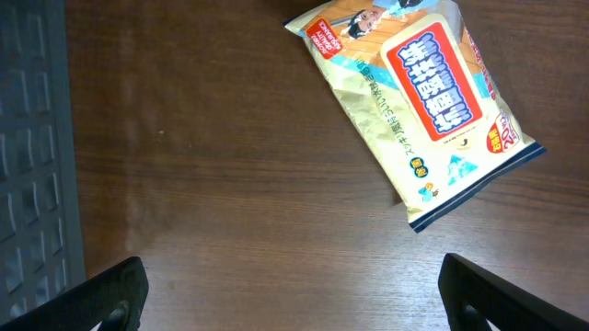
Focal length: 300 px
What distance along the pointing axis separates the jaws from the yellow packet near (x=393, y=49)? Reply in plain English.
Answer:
Along the gripper's pointing direction, the yellow packet near (x=393, y=49) lies ahead of the fingertips by 17.9cm.
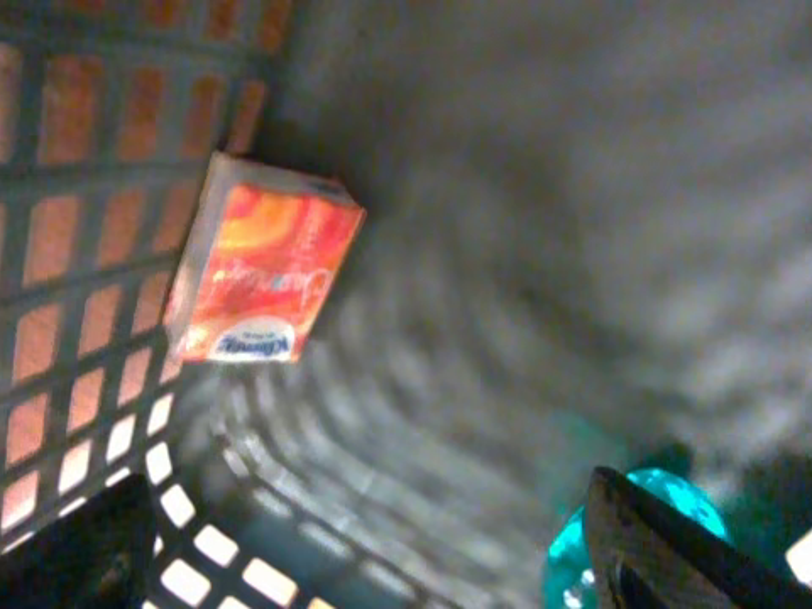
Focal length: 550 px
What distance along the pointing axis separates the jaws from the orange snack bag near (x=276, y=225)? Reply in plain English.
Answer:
Along the gripper's pointing direction, the orange snack bag near (x=276, y=225) lies ahead of the fingertips by 10.6cm.
